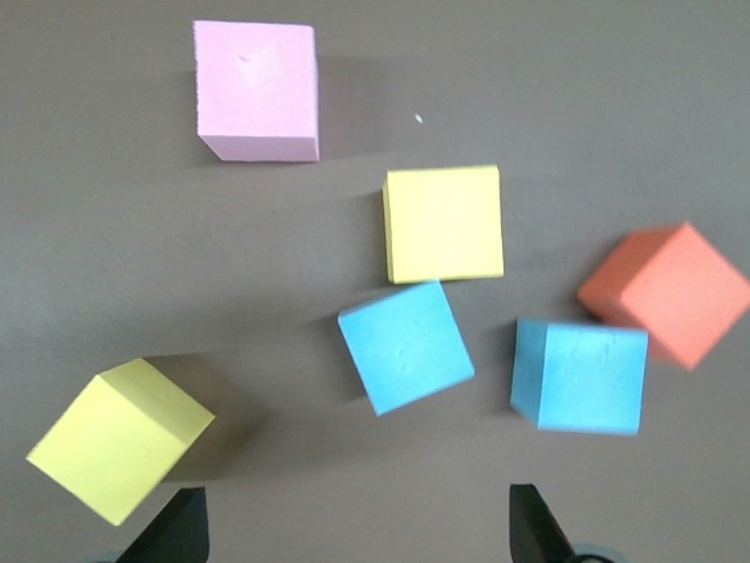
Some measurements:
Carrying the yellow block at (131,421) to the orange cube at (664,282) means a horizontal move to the right in the frame.
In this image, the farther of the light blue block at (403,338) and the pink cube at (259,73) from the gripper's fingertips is the pink cube.
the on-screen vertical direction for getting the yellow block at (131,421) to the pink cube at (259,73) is up
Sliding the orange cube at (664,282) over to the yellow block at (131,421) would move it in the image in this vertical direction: down.
